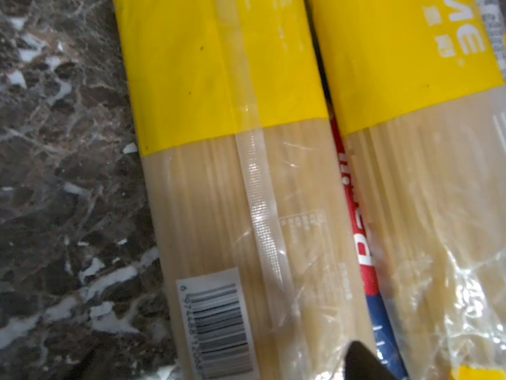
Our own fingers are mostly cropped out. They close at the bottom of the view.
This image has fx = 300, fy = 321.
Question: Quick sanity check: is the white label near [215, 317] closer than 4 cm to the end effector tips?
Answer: yes

